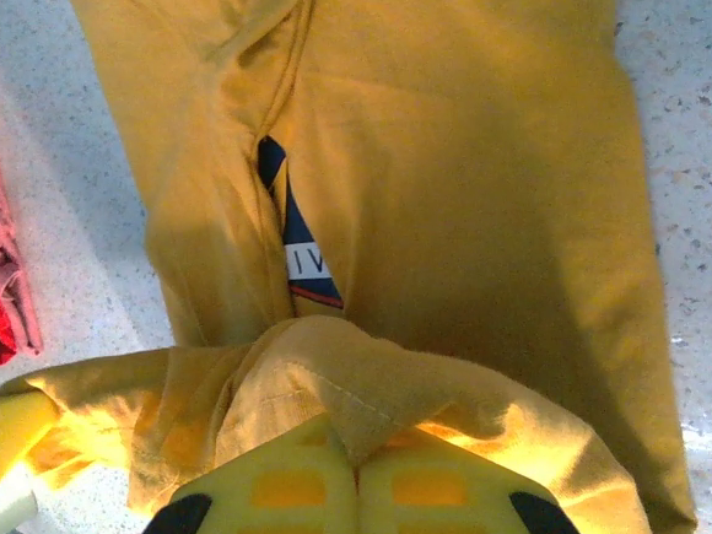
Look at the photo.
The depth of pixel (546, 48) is 16 cm.
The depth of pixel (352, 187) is 21 cm.
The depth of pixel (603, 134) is 15 cm.
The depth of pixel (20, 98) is 33 cm.
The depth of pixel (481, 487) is 6 cm.
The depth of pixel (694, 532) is 17 cm.
